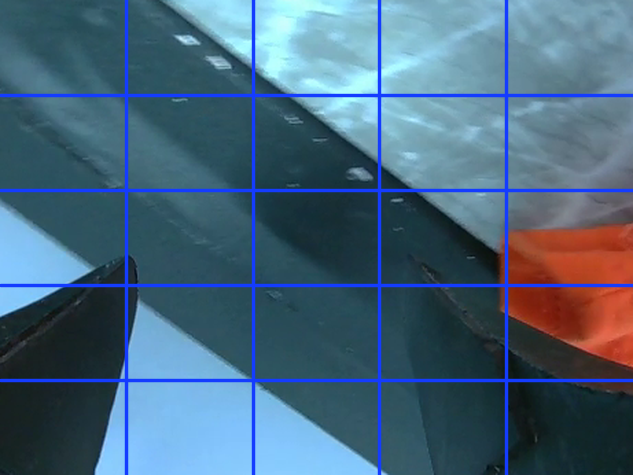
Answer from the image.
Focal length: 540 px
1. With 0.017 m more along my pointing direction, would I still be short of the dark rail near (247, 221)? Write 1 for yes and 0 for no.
1
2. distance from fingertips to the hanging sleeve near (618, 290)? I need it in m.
0.09 m
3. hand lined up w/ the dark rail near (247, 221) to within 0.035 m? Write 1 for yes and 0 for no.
1
